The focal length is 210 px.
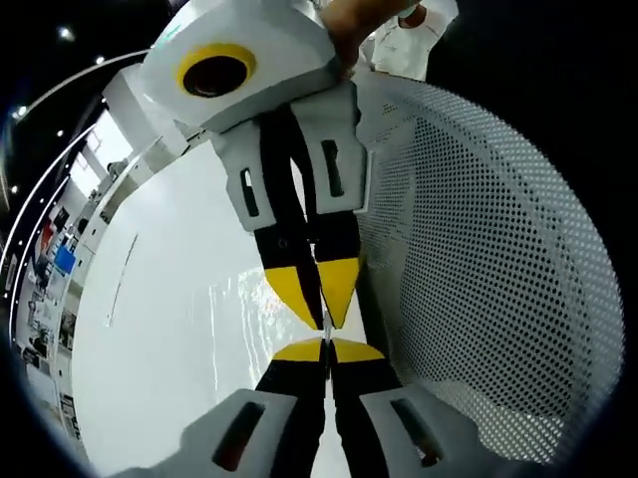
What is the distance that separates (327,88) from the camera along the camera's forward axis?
7.9cm

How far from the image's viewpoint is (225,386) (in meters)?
0.172

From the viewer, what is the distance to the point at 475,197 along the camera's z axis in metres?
0.112

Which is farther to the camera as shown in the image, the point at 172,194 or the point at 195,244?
the point at 172,194

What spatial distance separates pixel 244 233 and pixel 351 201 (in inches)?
9.58

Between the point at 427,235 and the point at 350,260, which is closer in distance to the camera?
the point at 350,260

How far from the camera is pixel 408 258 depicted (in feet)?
0.583

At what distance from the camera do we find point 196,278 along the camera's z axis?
275 millimetres

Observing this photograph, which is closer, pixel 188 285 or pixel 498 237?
pixel 498 237

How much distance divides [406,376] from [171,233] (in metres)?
0.483

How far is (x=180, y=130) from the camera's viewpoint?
12.394 ft

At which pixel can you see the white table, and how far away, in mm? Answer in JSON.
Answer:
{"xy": [159, 328], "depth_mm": 237}

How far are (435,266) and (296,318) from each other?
14.2 centimetres

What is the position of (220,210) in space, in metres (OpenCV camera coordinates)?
(-0.193, -0.053, 0.356)

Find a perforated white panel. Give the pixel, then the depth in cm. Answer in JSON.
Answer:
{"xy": [489, 259], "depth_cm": 10.3}

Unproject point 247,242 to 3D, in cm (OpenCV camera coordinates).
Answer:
(-11.0, 0.5, 28.8)

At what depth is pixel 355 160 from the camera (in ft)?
0.297

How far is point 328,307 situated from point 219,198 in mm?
366

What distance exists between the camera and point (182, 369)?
0.624 ft
